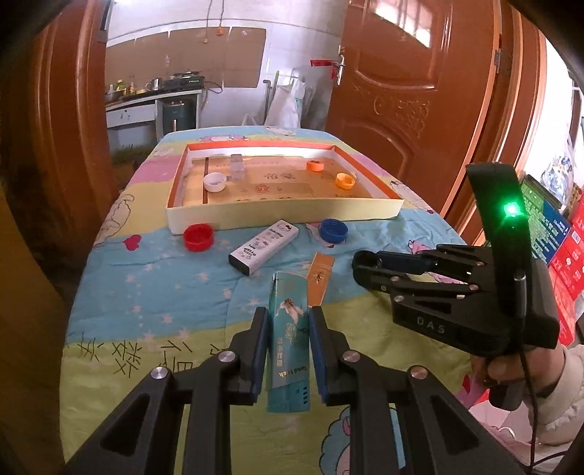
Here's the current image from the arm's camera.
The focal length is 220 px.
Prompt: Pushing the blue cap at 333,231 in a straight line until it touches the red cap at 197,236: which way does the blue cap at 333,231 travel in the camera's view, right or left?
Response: left

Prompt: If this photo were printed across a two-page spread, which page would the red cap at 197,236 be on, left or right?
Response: left

